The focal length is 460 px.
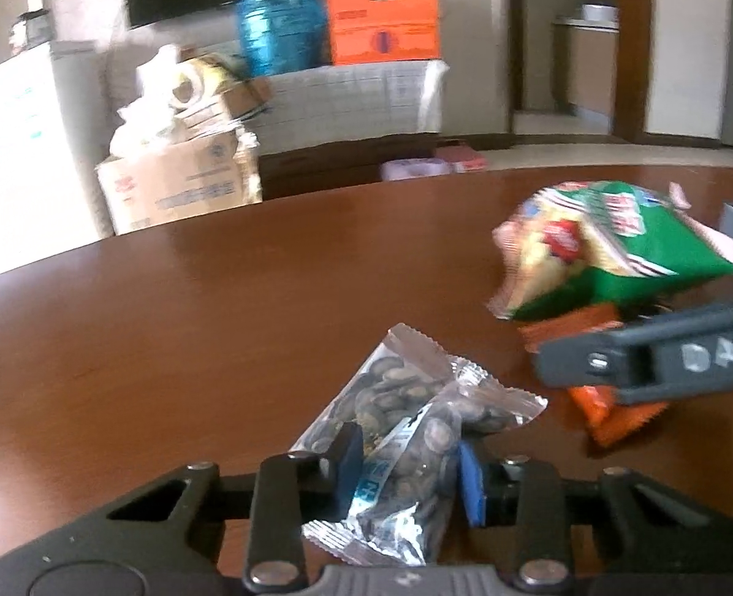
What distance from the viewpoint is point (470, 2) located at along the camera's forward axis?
185.5cm

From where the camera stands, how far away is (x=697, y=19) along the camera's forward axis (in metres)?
2.002

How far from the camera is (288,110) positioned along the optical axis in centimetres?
165.2

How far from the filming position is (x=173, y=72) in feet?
4.057

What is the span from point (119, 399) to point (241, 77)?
143.8cm

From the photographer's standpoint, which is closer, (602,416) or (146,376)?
(602,416)

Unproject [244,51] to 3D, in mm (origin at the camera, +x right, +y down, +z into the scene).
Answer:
(-513, -1011, 1612)

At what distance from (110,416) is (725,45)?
12.563ft

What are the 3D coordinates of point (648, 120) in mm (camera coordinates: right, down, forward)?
(1805, -1203, 2373)

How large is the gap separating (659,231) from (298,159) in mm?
1733

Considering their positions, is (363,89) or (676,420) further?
(363,89)

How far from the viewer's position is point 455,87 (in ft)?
6.865

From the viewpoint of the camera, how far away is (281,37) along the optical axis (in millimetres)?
1545

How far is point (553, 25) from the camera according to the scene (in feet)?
10.176

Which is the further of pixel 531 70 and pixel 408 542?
pixel 531 70

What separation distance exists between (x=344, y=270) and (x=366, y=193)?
0.148 metres

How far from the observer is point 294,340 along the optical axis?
0.245 metres
